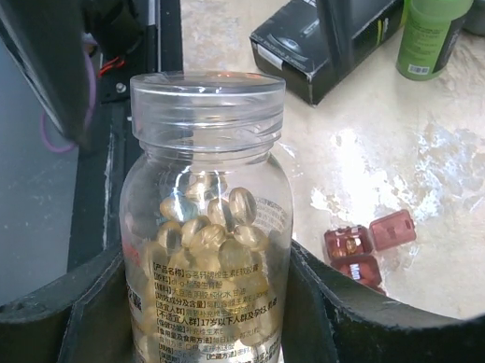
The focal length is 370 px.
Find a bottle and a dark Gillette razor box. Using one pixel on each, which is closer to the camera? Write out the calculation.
Bottle: pixel (206, 205), depth ≈ 9.2 cm
Dark Gillette razor box: pixel (289, 42), depth ≈ 40.0 cm
Comparison: 9.2 < 40.0
Answer: bottle
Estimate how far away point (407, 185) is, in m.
0.36
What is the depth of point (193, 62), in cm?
50.1
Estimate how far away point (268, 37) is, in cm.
40.9
